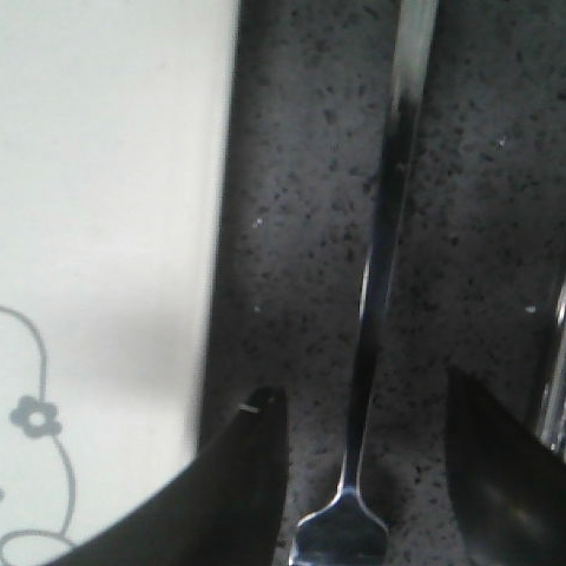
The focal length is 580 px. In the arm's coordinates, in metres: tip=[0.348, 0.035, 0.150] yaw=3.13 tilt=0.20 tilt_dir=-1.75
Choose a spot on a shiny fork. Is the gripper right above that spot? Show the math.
Shiny fork: at (380, 271)
Spot straight below the gripper: (368, 372)
Offset right in the picture ~ 0.004 m
Offset up in the picture ~ 0.026 m
Picture right, in the arm's axes = (cos(yaw), sin(yaw)) = (cos(3.13), sin(3.13)) = (-1.000, 0.012)
Picture up, in the arm's axes = (-sin(yaw), cos(yaw)) = (-0.012, -1.000)
Move = offset right * picture right + offset up * picture up = 0.004 * (-1.000, 0.012) + 0.026 * (-0.012, -1.000) = (-0.004, -0.026) m
Target = tip + move = (0.348, 0.035) + (-0.004, -0.026) = (0.344, 0.009) m
Length of the move = sqrt((-0.004)**2 + (-0.026)**2) = 0.026 m
Lined up (within 0.02 m)? 0.026 >= 0.02, so no
